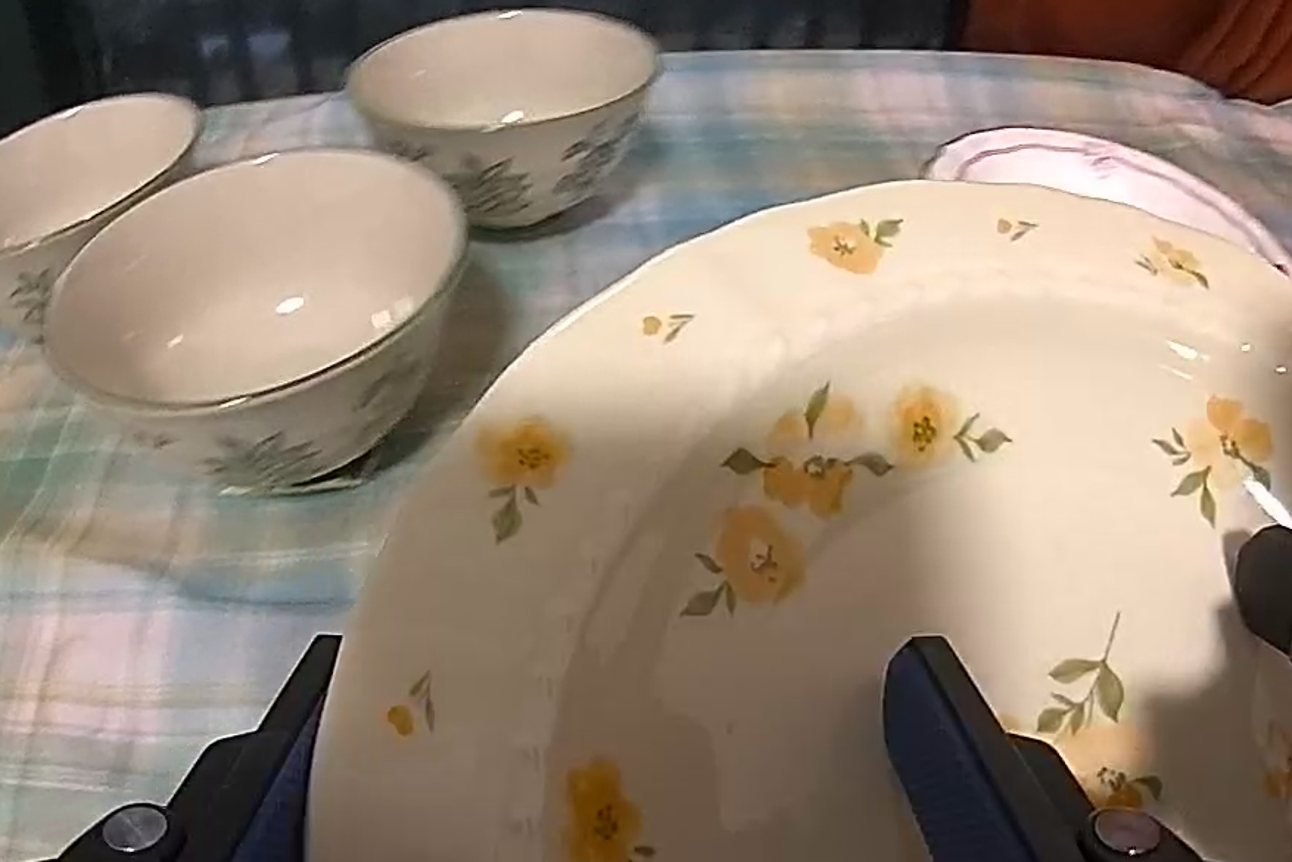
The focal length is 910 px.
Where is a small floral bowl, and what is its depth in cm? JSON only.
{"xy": [539, 80], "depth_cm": 37.6}
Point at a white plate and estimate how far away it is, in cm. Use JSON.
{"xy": [1062, 159], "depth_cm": 37.7}
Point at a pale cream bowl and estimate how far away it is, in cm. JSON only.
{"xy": [261, 313], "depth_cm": 27.6}
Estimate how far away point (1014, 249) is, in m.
0.13
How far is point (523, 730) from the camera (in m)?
0.09
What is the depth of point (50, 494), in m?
0.26
